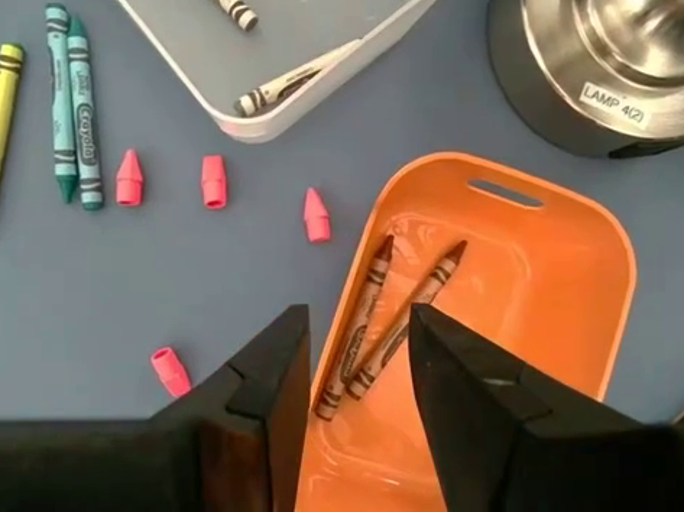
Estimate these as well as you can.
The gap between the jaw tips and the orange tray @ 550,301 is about 15 cm.
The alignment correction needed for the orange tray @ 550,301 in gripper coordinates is 10 cm to the right and 4 cm down.
